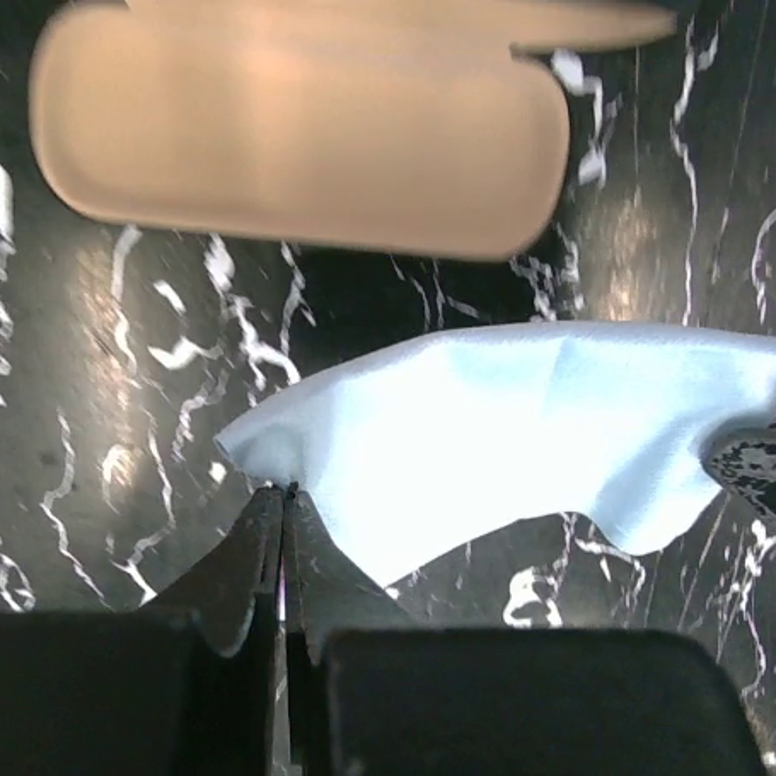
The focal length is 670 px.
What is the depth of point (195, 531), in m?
0.262
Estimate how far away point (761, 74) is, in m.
0.211
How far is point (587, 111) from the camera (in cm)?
21.2
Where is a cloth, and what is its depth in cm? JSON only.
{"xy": [527, 444], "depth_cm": 15.3}
